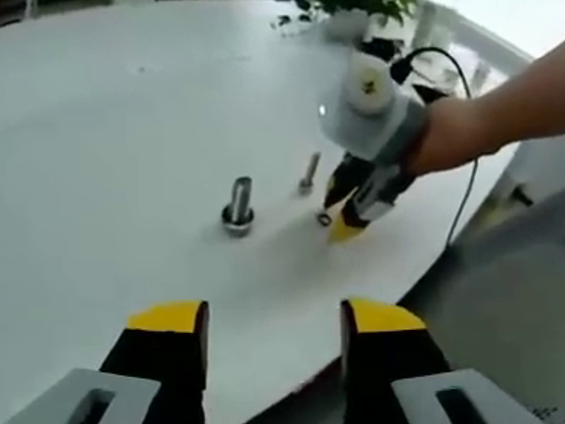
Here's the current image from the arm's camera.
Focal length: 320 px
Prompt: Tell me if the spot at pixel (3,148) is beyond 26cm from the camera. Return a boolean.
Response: True

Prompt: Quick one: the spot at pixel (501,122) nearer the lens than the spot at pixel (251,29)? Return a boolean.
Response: True

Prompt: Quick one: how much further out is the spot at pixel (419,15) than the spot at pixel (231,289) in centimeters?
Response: 69.3cm.

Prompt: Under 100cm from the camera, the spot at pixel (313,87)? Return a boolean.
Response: True

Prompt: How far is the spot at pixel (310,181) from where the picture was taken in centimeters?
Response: 39.6cm.

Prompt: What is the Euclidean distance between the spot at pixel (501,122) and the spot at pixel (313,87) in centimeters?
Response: 48.0cm.

